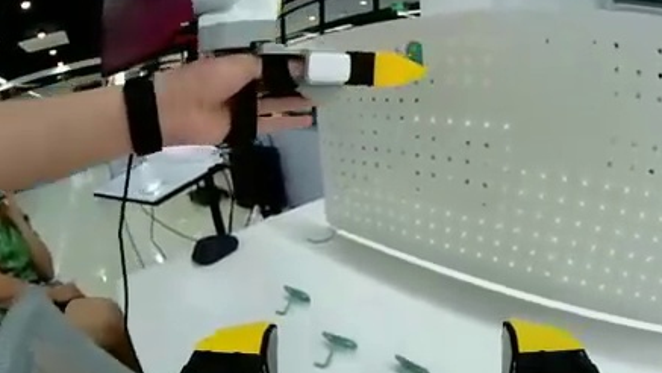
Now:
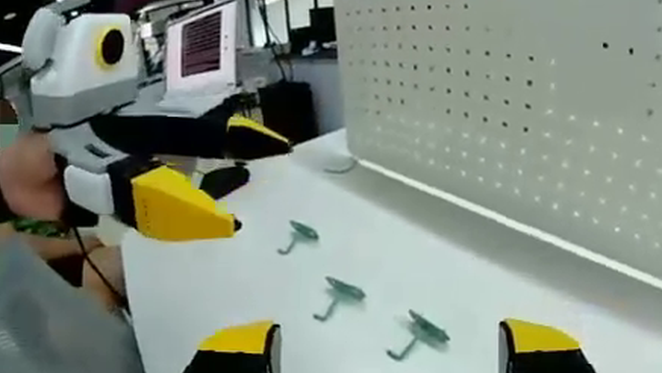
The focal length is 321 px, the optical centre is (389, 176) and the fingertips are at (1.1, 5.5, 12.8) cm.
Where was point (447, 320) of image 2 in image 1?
[428, 361]
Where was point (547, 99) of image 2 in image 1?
[504, 158]
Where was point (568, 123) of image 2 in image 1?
[523, 182]
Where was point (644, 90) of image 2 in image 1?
[596, 164]
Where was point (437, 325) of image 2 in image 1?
[420, 365]
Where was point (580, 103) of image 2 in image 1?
[535, 164]
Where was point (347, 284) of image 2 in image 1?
[340, 337]
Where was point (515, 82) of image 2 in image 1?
[476, 153]
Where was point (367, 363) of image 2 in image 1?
out of view
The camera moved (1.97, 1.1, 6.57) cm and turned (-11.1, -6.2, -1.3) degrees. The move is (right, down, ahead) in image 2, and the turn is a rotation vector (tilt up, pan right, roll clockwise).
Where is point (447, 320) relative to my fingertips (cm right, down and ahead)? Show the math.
In image 1: (428, 361)
Lens distortion: too large to triangulate
Estimated depth ~ 26.4 cm
Right of the camera ~ 5.2 cm
Down from the camera ~ 12.9 cm
Offset = (right, down, depth) - fingertips = (5.2, 12.9, 26.4) - (1.1, 5.5, 12.8) = (4.1, 7.4, 13.6) cm
Between the fingers? no
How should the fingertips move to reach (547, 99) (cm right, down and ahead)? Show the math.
In image 1: (504, 158)
Lens distortion: too large to triangulate
Estimated depth ~ 28.8 cm
Right of the camera ~ 15.9 cm
Down from the camera ~ -7.8 cm
Offset = (right, down, depth) - fingertips = (15.9, -7.8, 28.8) - (1.1, 5.5, 12.8) = (14.8, -13.3, 16.0) cm
Between the fingers? no
